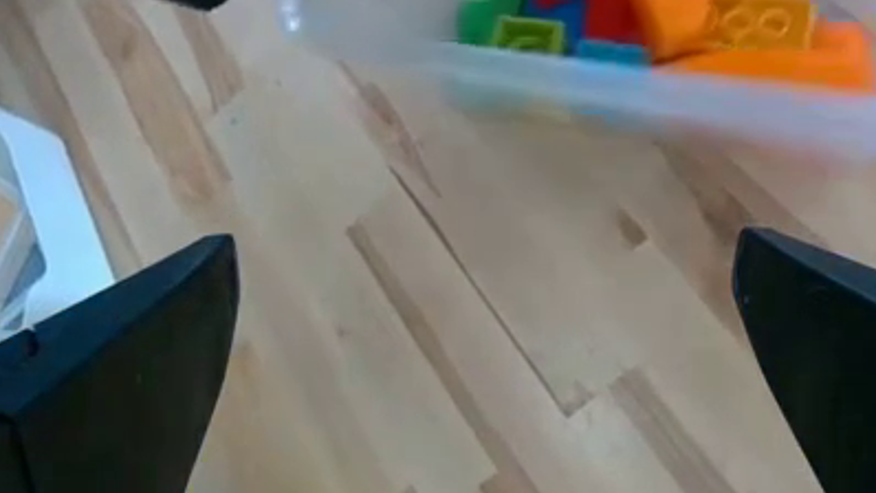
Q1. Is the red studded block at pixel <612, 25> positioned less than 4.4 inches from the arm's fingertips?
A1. No

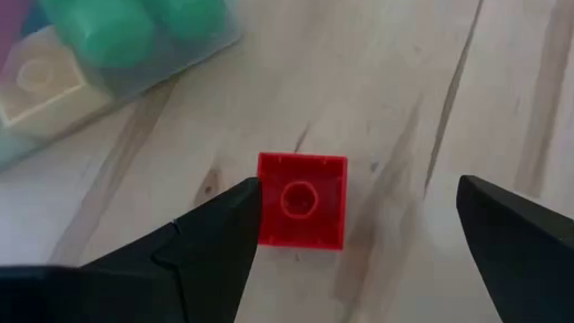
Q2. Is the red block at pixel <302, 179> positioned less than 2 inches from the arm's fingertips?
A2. Yes

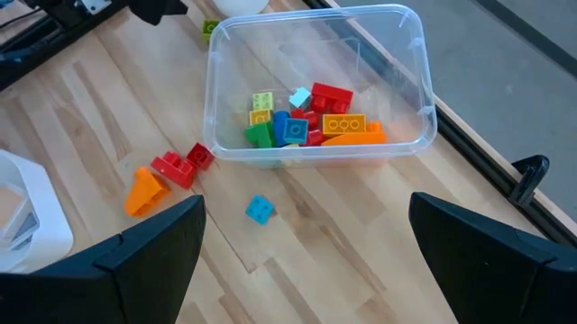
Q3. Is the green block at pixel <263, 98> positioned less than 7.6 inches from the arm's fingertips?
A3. No

